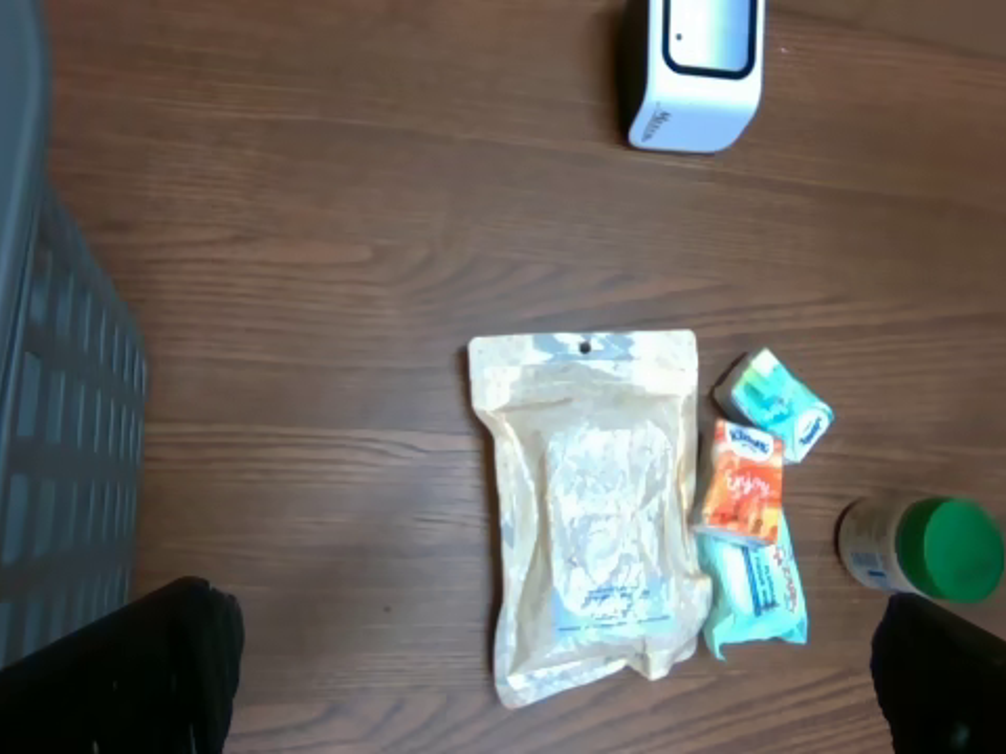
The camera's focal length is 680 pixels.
- the small orange carton major axis length: 75 millimetres
- the small orange carton at pixel (740, 512) distance from the green lid at pixel (950, 541): 135 millimetres
- the small orange carton grip opening: 49 millimetres
